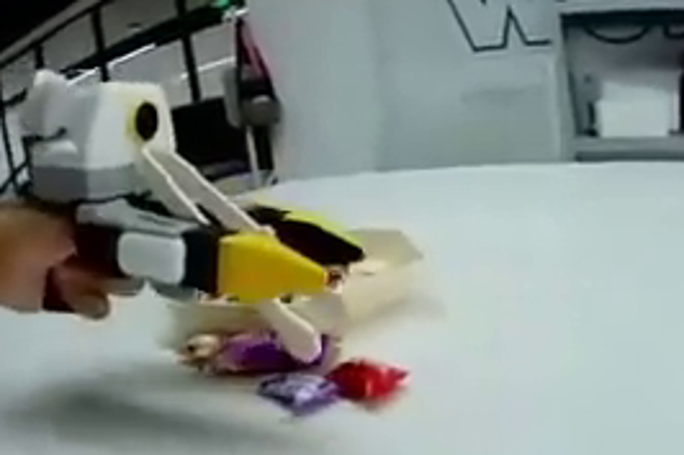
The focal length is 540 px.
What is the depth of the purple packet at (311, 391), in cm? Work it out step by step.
Physical span: about 3.4 cm
Edge pixels: (272, 398), (335, 387)
Span in the image = sqrt((335 - 272)^2 + (398 - 387)^2) = 64 px
Distance = focal length * physical span / span in the image = 540 * 3.4 / 64 = 28.7 cm
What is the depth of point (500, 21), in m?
2.237
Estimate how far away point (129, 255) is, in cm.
24.9
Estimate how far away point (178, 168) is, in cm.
28.9
